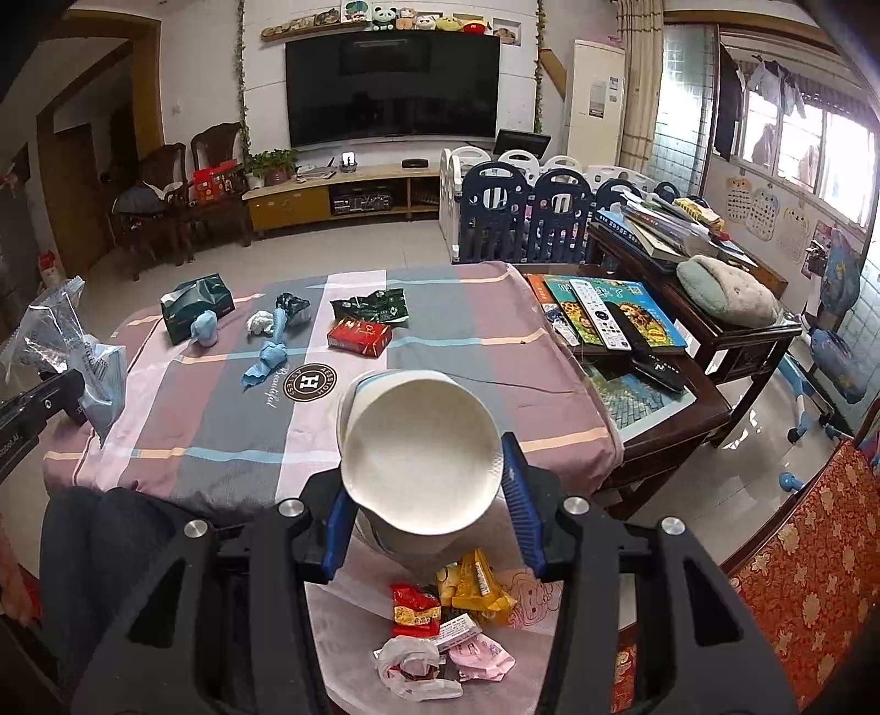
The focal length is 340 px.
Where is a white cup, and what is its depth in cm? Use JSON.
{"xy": [419, 445], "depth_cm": 9.8}
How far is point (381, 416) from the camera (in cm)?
9.5
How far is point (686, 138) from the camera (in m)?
1.712
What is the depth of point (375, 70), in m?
1.849
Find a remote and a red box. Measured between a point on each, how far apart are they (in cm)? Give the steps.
Remote: at (606, 326), depth ≈ 51.4 cm
Red box: at (356, 336), depth ≈ 51.8 cm
Offset across the image ≈ 41.0 cm
Depth offset = 51.8 − 51.4 = 0.4 cm
Total distance = √(offset across the image² + depth offset²) = √(41.0² + 0.4²) = 41.0 cm
